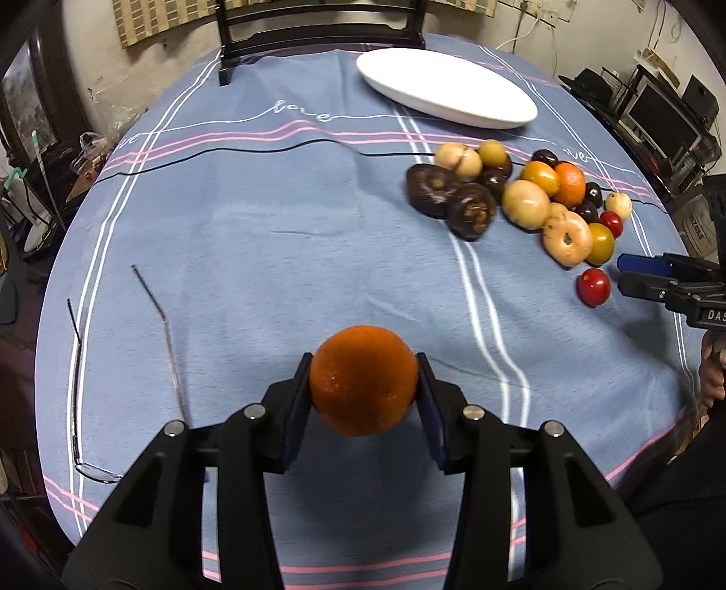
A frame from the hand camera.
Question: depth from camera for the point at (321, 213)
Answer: 192 mm

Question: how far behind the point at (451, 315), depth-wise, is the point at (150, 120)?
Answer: 82 mm

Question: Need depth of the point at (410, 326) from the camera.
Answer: 160 mm

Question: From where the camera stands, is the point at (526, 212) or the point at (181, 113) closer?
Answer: The point at (526, 212)

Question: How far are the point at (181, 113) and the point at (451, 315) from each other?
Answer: 401 mm

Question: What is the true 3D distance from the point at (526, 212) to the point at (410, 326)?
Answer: 137 mm

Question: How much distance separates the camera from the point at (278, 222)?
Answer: 186 mm

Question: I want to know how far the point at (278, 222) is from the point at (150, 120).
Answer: 302 mm

